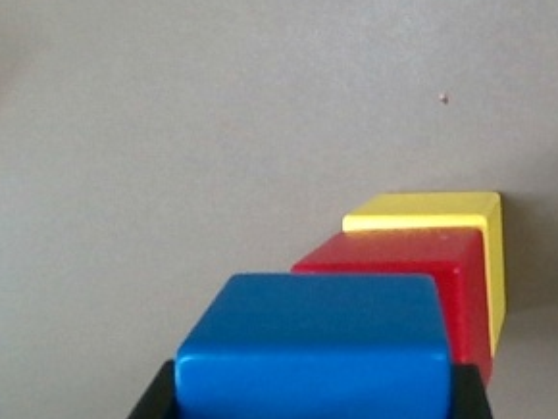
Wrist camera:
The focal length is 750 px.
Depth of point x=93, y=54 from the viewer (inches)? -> 13.4
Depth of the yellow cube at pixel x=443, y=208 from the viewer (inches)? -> 10.2
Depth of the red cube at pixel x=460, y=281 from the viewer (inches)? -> 7.6
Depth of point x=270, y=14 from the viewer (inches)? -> 12.0
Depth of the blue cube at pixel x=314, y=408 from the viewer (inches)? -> 5.7
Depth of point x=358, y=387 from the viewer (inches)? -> 5.6
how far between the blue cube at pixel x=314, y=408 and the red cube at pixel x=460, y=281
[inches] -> 2.6
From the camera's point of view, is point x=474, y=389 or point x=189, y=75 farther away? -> point x=189, y=75
